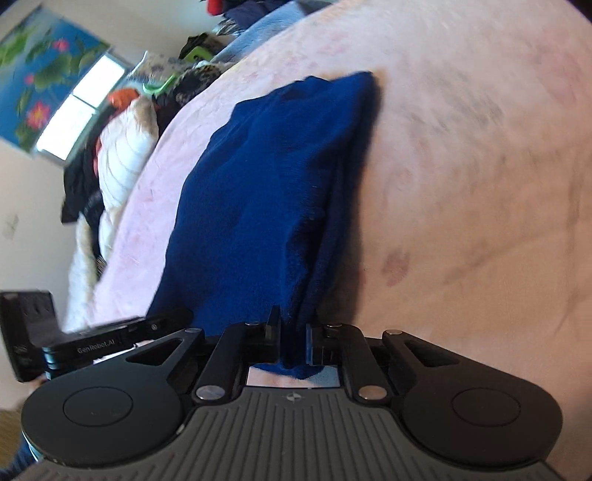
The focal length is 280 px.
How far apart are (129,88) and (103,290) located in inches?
32.78

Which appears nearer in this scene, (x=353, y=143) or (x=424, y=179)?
(x=424, y=179)

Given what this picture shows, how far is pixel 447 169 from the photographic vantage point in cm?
13.6

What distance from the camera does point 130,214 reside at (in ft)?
1.844

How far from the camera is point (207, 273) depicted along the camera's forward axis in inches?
7.50

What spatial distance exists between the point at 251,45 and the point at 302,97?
65.7 cm

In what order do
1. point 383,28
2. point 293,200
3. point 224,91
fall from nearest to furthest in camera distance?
point 293,200 → point 383,28 → point 224,91

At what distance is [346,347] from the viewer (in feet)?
0.266

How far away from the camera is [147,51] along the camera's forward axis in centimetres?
168.0

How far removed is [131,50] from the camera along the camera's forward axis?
1.739 meters

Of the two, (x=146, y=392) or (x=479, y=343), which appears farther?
(x=479, y=343)

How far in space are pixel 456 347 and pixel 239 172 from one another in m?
0.189

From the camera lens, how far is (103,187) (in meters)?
0.719

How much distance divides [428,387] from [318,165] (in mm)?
149

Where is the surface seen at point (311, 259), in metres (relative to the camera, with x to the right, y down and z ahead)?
(0.009, 0.007, 0.137)

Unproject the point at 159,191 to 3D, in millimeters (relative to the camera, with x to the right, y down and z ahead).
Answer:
(-250, -102, 456)

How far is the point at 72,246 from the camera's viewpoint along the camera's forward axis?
1.583m

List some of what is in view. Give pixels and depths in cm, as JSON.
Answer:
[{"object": "pink blanket", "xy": [463, 167], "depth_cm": 12.9}]
